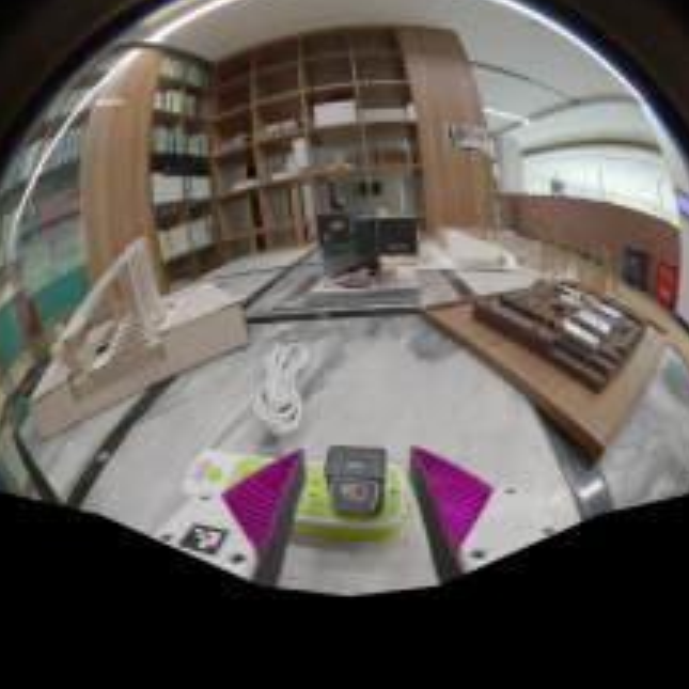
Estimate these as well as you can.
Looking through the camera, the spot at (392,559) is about 162 mm away.
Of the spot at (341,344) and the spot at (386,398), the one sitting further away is the spot at (341,344).
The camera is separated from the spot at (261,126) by 2239 mm.
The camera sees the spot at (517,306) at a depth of 456 mm.
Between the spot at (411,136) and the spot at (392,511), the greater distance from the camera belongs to the spot at (411,136).
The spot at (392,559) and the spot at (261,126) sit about 3411 mm from each other.
